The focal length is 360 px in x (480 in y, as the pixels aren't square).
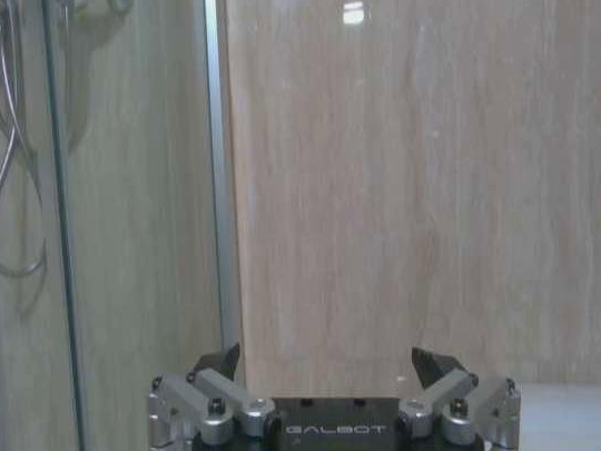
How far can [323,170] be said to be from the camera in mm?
702

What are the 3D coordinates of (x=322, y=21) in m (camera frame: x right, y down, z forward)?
(0.042, -0.291, 0.698)

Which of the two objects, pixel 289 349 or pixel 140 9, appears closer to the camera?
pixel 140 9

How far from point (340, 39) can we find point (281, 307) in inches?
16.01

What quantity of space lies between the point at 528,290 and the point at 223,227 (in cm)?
56.7

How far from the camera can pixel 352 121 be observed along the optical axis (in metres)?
0.688

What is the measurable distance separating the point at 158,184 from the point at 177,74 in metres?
0.135

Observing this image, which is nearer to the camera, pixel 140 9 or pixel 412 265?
pixel 140 9

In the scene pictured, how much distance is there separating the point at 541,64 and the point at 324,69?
38.0 centimetres

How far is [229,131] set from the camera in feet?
2.353

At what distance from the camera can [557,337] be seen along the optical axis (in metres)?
0.620

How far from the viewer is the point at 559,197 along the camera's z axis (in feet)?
2.005

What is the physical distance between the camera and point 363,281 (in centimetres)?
69.1

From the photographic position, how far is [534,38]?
0.613 meters

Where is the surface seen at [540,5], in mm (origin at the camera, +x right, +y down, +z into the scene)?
(412, -283, 610)

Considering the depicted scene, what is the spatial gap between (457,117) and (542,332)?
1.077 feet

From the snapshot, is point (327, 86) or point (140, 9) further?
point (327, 86)

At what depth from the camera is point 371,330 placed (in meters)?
0.691

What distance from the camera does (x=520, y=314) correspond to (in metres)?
0.632

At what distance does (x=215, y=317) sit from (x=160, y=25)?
14.85 inches

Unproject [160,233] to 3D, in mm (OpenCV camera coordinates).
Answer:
(-209, 10, 551)
